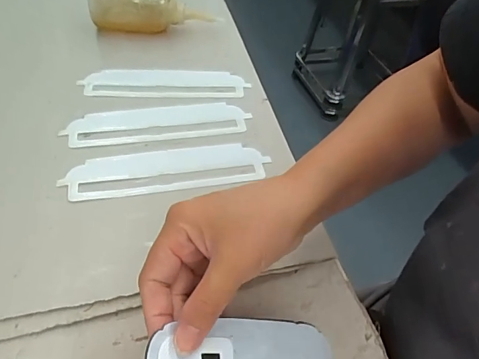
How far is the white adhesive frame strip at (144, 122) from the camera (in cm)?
42.6
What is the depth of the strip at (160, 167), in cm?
38.1
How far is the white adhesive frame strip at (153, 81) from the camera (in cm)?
47.3
